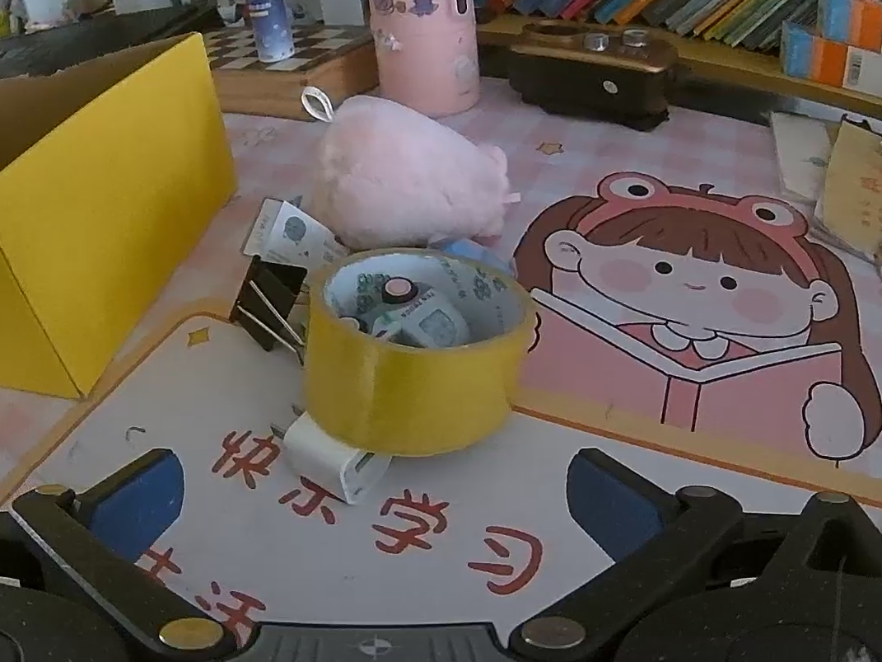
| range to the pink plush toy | 28.7 cm. |
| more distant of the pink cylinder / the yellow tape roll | The pink cylinder. |
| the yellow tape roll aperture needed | 7.5 cm. |
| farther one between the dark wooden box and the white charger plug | The dark wooden box. |
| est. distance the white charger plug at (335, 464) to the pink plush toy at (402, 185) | 13.9 cm. |
